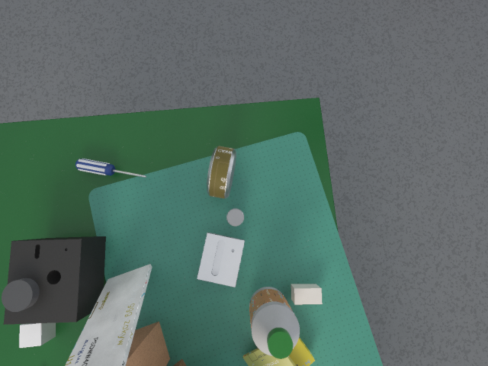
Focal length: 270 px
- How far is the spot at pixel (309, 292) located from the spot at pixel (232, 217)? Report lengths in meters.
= 0.173
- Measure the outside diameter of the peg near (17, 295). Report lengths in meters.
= 0.043
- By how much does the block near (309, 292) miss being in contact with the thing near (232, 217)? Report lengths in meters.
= 0.136
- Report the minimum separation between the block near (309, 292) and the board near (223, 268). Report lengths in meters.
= 0.094
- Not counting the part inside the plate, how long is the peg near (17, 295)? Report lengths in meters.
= 0.013
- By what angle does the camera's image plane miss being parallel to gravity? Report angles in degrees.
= 82
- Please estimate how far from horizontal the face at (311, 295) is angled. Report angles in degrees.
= 0
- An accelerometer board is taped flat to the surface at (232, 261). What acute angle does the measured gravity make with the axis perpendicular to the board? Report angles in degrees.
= 0
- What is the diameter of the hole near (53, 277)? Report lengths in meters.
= 0.020
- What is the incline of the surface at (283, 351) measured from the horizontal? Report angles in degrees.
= 0
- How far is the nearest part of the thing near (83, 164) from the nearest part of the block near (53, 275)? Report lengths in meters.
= 0.107
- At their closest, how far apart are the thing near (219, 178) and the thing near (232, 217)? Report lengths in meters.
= 0.020
